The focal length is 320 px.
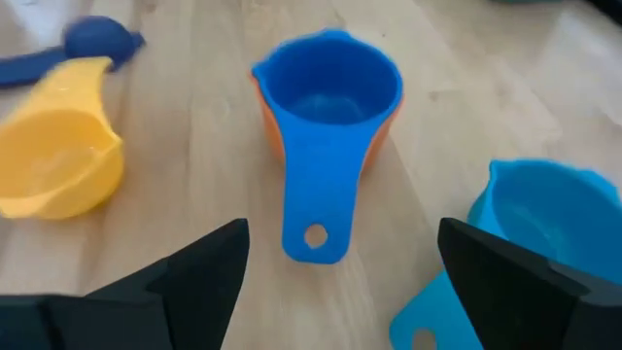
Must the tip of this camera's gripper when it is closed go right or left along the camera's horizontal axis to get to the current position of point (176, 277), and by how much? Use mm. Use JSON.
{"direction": "left", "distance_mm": 38}

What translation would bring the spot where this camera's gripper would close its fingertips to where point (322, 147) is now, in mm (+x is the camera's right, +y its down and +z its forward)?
(-6, -32, 35)

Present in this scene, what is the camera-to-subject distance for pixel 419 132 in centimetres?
22.7

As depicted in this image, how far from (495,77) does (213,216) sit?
0.255m

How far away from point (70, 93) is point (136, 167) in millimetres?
58

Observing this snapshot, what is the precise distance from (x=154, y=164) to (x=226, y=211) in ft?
0.199

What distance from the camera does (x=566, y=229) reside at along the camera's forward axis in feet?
0.561

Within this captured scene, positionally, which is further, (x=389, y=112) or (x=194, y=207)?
(x=194, y=207)

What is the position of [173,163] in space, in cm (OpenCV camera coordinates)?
(-8.9, -0.9, 20.2)

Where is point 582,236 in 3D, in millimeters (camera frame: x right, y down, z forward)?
(142, 31, 163)

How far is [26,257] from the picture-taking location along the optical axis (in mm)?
164

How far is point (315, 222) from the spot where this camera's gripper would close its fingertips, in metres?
0.025

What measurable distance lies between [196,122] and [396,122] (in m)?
0.144

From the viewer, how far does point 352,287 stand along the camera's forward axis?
0.163m

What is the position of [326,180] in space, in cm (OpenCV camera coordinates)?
(0.6, 0.1, 13.7)

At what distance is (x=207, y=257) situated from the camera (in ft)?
0.247

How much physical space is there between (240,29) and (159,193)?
0.589 feet

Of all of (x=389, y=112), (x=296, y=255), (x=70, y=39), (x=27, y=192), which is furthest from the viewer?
(x=70, y=39)

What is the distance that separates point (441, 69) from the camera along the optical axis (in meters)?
0.270

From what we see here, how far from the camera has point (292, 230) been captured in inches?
5.16

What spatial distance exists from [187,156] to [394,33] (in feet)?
0.726

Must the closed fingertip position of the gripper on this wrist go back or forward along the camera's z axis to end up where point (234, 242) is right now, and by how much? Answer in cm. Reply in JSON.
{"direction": "back", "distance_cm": 1.9}

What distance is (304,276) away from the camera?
0.543 ft

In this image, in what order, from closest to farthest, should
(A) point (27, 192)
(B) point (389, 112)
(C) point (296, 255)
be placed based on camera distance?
(C) point (296, 255)
(B) point (389, 112)
(A) point (27, 192)

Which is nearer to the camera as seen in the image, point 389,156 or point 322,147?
point 322,147

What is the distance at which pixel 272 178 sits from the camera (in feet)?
0.653

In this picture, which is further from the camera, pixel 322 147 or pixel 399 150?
pixel 399 150
